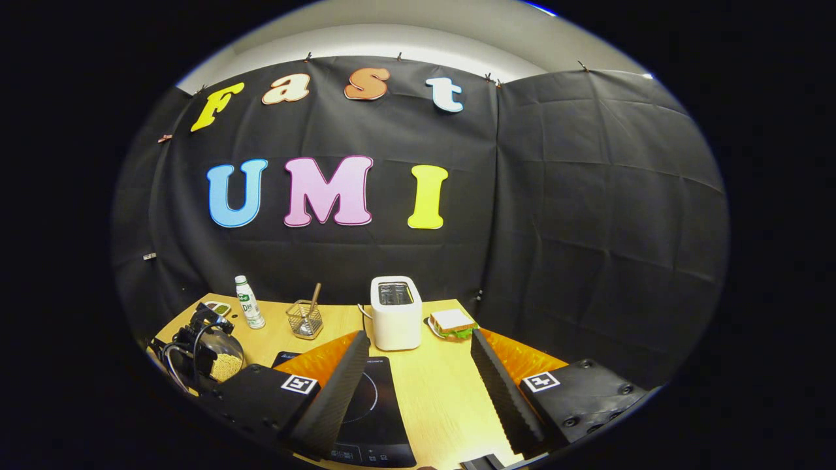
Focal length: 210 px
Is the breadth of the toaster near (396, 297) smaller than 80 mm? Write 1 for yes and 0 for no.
0
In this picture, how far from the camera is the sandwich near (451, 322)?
The distance from the camera to the sandwich near (451, 322) is 565 mm.
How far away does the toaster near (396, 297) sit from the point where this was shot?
As far as I can tell, the toaster near (396, 297) is 519 mm from the camera.
